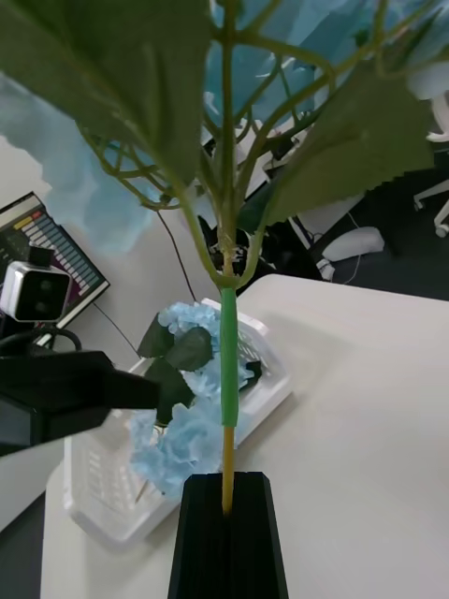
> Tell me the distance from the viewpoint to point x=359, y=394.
49.1 centimeters.
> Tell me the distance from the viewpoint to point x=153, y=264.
227.3 centimeters.
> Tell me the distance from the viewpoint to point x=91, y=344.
220.1 centimeters.
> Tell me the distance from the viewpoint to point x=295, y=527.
40.2 centimeters.
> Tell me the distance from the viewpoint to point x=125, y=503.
57.9 centimeters.
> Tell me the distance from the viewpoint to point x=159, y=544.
49.6 centimeters.
